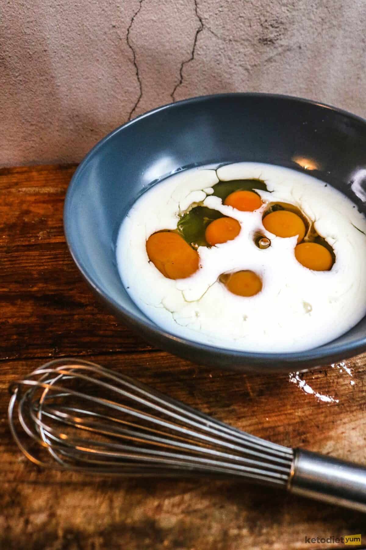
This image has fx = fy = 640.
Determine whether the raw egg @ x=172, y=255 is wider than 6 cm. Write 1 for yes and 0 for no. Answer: 0
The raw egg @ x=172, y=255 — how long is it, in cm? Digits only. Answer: 4.8
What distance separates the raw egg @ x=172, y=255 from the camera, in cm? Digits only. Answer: 53.9
